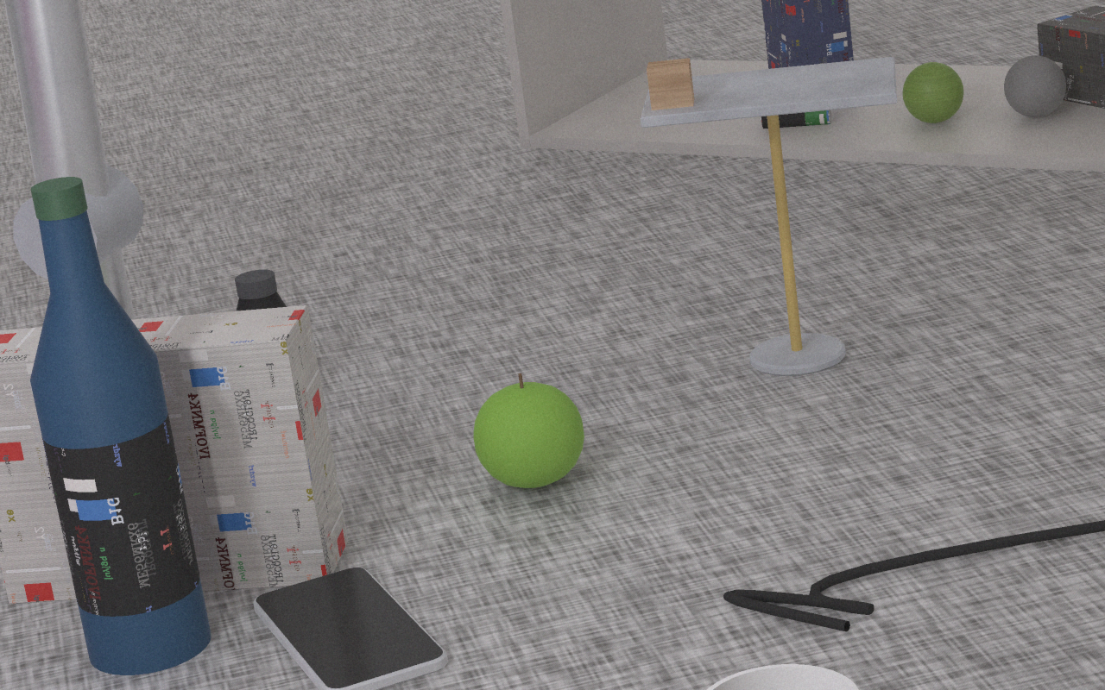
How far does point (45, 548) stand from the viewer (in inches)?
66.08

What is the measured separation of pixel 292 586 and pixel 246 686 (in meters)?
0.119

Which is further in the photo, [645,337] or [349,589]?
[645,337]

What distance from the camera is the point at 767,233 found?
2.221m

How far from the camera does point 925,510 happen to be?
1.650 meters

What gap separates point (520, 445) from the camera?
5.667 feet

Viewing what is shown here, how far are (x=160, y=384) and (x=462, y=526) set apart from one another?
0.264 meters

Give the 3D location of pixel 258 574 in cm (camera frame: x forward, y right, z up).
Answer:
(166.6, -18.9, -14.8)

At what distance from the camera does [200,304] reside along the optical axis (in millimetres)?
2241

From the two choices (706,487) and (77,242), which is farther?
(706,487)

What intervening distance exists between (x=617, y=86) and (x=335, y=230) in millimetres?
443

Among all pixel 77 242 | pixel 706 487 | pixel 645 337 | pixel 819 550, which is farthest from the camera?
pixel 645 337

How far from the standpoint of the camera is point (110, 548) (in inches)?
60.84

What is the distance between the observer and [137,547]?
154.7 centimetres

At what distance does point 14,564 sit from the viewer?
1.686m

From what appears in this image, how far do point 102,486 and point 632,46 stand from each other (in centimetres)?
130.6

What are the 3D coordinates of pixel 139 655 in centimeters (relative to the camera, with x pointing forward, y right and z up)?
(157.0, -25.0, -18.8)
